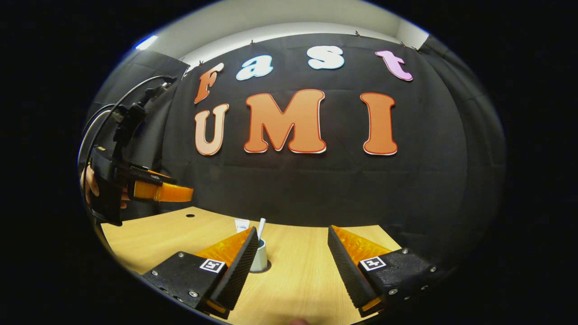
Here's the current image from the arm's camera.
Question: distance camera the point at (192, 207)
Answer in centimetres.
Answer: 76.2

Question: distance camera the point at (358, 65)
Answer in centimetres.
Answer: 46.4

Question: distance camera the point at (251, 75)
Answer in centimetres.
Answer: 62.1

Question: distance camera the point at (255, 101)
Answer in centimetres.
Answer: 61.3

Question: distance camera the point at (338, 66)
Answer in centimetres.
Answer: 49.3

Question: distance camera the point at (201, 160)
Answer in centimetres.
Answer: 72.1

